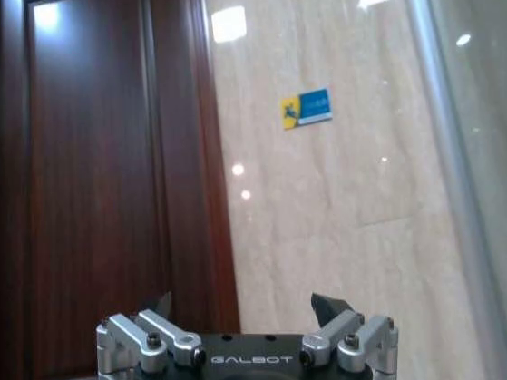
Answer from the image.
the sign at column 309, row 108 actual length ... 12.3 cm.
the sign at column 309, row 108 z-depth ... 75.1 cm.
